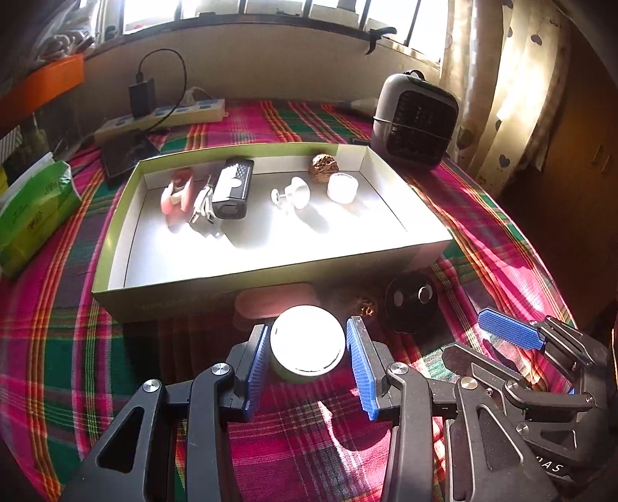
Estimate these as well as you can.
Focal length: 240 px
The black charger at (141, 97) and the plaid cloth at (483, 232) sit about 562 millimetres from each other.
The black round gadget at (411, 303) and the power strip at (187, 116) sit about 407 millimetres from each other.
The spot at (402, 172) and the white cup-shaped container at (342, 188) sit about 140 millimetres from each other.
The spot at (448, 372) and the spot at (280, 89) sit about 584 millimetres from each other.
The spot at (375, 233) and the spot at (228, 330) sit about 141 millimetres from each other.
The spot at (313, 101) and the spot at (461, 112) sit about 346 millimetres from each other.
